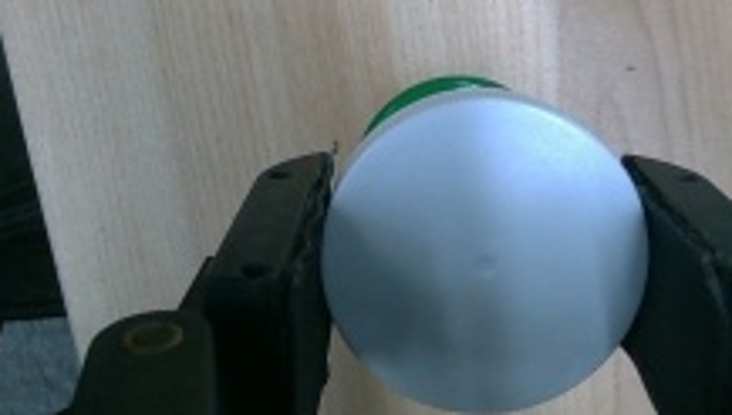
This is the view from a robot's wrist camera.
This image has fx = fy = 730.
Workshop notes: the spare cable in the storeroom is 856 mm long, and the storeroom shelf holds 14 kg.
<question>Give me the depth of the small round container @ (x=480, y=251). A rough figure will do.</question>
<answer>3 inches</answer>
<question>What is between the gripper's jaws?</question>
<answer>A round container with a silvery lid</answer>
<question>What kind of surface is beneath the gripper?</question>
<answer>A pale surface with a wood grain is beneath the gripper.</answer>
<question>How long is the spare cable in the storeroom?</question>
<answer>856 mm</answer>
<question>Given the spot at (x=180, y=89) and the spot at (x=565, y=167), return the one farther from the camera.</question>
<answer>the spot at (x=180, y=89)</answer>
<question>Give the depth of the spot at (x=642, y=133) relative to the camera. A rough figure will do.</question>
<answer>6 inches</answer>
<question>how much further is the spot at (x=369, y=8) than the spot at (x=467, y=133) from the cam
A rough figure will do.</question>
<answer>3 inches</answer>
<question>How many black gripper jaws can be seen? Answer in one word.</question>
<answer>Two</answer>
